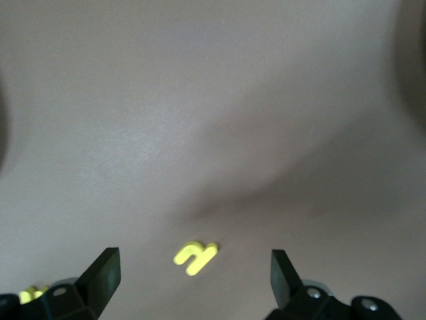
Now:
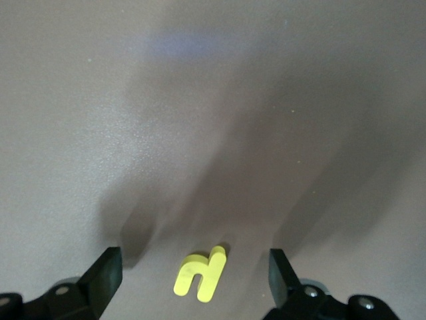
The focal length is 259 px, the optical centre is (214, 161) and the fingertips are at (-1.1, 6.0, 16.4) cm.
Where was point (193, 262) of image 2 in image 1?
[192, 245]
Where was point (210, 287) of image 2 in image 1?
[200, 265]
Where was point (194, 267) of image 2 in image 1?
[193, 249]
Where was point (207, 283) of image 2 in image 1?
[198, 262]
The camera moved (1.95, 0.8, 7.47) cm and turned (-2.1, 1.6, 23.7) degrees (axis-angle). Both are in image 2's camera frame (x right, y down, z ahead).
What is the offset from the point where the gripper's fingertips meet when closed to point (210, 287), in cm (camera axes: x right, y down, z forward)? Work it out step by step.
Match in image 1: (200, 265)
Lens distortion: small
Corrected for the turn = (200, 265) rotated by (2.1, -1.6, -23.7) degrees = (234, 253)
Disparity in y = 253 - 287 = -34 px
Pixels from centre = 253 - 161 = 92 px
Depth = (focal length · move down - pixels from centre · move ahead) / disparity = (259 · 0.8 - 92 · 7.47) / (-34) = (207.2 - 687.24) / (-34) = -480.04 / (-34) = 14.1 cm
Right of the camera = (x - centre x) · depth / focal length = (210 - 214) · 14.1 / 259 = -0.2 cm
Down from the camera = (y - centre y) · depth / focal length = (287 - 161) · 14.1 / 259 = 6.9 cm
Offset = (right, down, depth) - fingertips = (-0.2, 6.9, 14.1) - (-1.1, 6.0, 16.4) = (0.9, 0.9, -2.3) cm
Between the fingers? yes
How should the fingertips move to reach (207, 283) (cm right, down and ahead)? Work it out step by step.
Match in image 1: (198, 262)
Lens distortion: small
Corrected for the turn = (198, 262) rotated by (2.1, -1.6, -23.7) degrees = (231, 251)
Disparity in y = 251 - 283 = -32 px
Pixels from centre = 251 - 161 = 90 px
Depth = (focal length · move down - pixels from centre · move ahead) / disparity = (259 · 0.8 - 90 · 7.47) / (-32) = (207.2 - 672.3) / (-32) = -465.1 / (-32) = 14.5 cm
Right of the camera = (x - centre x) · depth / focal length = (207 - 214) · 14.5 / 259 = -0.4 cm
Down from the camera = (y - centre y) · depth / focal length = (283 - 161) · 14.5 / 259 = 6.8 cm
Offset = (right, down, depth) - fingertips = (-0.4, 6.8, 14.5) - (-1.1, 6.0, 16.4) = (0.7, 0.8, -1.9) cm
Between the fingers? yes
